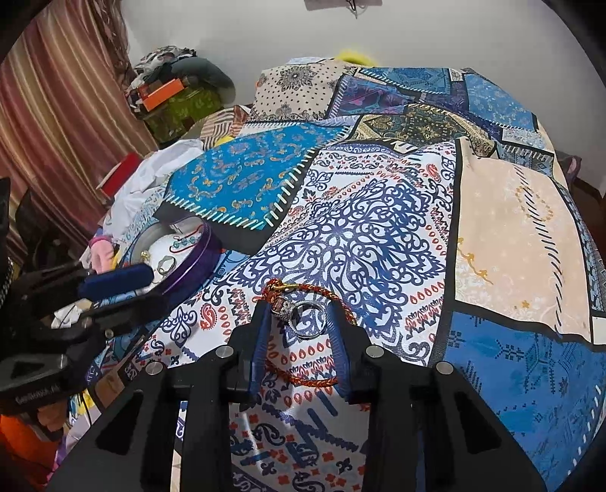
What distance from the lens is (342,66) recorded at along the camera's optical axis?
0.480 m

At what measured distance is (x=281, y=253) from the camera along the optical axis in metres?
0.149

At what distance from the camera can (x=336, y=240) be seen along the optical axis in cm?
14.2

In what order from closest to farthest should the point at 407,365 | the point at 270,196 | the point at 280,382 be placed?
the point at 407,365, the point at 280,382, the point at 270,196

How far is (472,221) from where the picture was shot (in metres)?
0.140

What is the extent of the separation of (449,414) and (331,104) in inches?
22.67

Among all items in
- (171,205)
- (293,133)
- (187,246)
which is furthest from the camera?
(293,133)

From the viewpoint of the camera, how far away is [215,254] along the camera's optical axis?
0.217 meters

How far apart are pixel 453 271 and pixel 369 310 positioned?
0.061m

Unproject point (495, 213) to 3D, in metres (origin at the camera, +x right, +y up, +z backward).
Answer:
(0.170, 0.031, -0.143)

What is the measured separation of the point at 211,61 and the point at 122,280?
1842mm

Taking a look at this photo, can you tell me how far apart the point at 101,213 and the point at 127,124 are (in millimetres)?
699

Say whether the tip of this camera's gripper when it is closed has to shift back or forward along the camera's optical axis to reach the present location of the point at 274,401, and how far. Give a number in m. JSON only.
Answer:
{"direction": "back", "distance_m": 0.030}

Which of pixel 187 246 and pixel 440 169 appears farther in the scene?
pixel 187 246

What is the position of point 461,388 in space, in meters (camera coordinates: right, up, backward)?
(0.055, -0.045, -0.052)

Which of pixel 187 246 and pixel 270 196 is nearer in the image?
pixel 187 246

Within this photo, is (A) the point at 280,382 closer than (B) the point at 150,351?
Yes

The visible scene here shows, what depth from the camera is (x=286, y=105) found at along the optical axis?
0.484 m

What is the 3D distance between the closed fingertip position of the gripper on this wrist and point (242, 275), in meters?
0.045

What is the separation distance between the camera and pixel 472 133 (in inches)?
10.58

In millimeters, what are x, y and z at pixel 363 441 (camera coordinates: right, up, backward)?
(31, -87, -76)

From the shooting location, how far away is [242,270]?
0.153m

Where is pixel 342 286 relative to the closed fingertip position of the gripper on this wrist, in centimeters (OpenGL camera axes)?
(2.5, 1.7, 0.2)

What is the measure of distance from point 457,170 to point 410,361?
163mm

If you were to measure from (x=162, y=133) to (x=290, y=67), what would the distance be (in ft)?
4.566

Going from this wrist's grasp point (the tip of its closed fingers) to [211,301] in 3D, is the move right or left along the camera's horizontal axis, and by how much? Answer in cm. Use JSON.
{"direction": "left", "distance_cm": 5.7}

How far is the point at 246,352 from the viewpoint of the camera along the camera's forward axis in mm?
81
